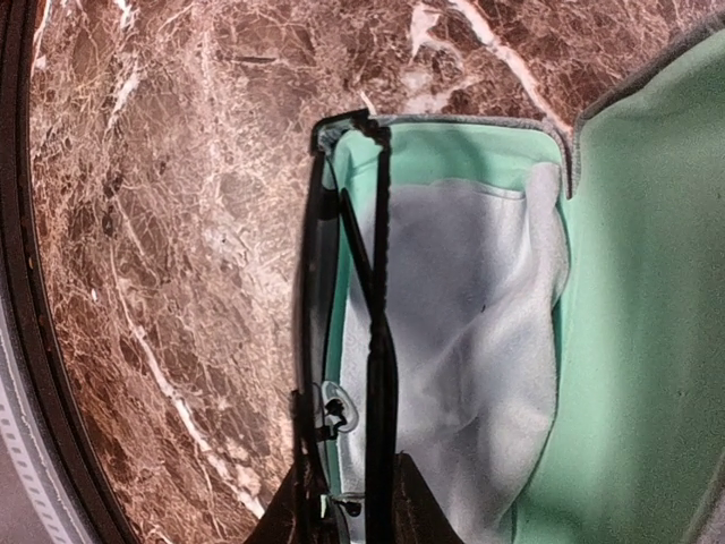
### Range to the surface at (455,322)?
(1) 1 cm
(2) 2 cm
(3) 5 cm
(4) 11 cm
(4) 11 cm

### Is the surface at (409,257) farther from the camera than the surface at (121,154)?
(1) No
(2) Yes
(1) No

### Estimate the distance from the camera to the surface at (146,359).
(1) 21 cm
(2) 14 cm
(2) 14 cm

### Report the point-to-point distance between the surface at (536,125) and the surface at (610,185). A rough figure will do.
3 cm

### Please determine how far apart the surface at (154,152) and the surface at (121,154) are. A rough figure will do.
2 cm

### So how far is the surface at (455,322) from the surface at (409,257)?
(1) 2 cm
(2) 6 cm
(3) 4 cm
(4) 10 cm
(1) 2 cm

### Along the optical axis, what's the offset from the surface at (610,185) to the surface at (154,152)?
(1) 8 cm
(2) 6 cm
(3) 4 cm
(2) 6 cm

### What's the camera depth reading for the surface at (536,125)?
(1) 19 cm
(2) 5 cm
(3) 9 cm
(3) 9 cm

